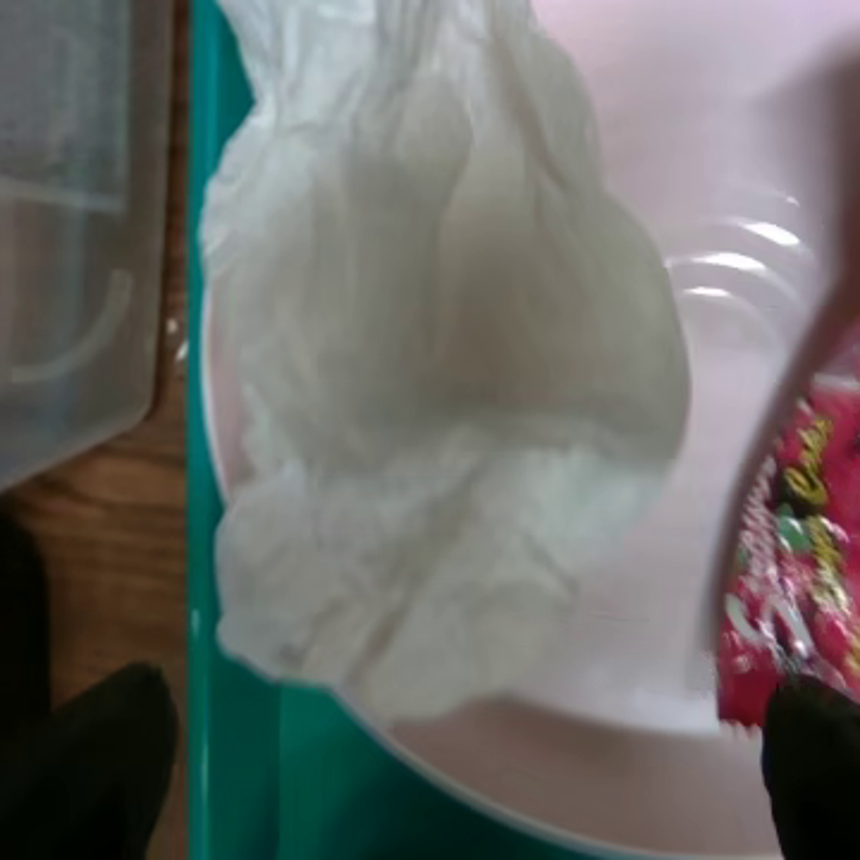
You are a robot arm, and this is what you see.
[request] Give the distance from the end effector fingertips to the teal tray at 304,796. Give it in centimetres.
[reply] 11.8 centimeters
